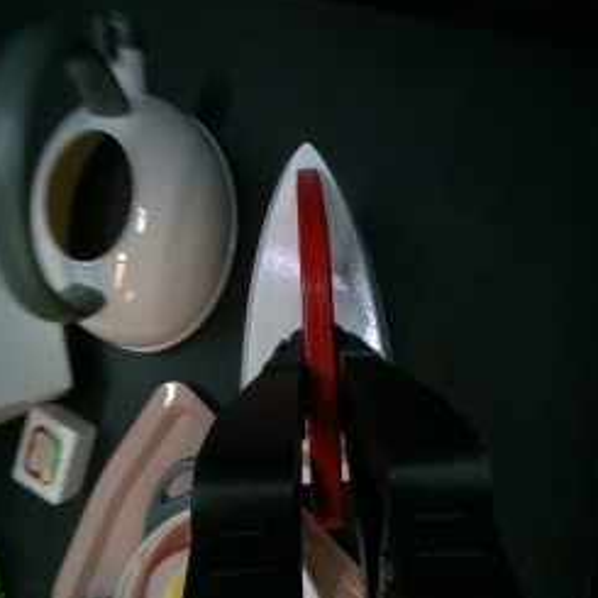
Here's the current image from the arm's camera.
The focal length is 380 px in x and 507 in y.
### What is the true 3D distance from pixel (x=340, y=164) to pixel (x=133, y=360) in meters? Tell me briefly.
Straight-line distance, pixel (x=340, y=164) to pixel (x=133, y=360): 0.182 m.

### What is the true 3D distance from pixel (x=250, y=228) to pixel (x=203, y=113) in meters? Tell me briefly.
Straight-line distance, pixel (x=250, y=228) to pixel (x=203, y=113): 0.076 m.

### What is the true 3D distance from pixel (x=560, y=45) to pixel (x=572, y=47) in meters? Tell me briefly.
Straight-line distance, pixel (x=560, y=45) to pixel (x=572, y=47): 0.007 m.

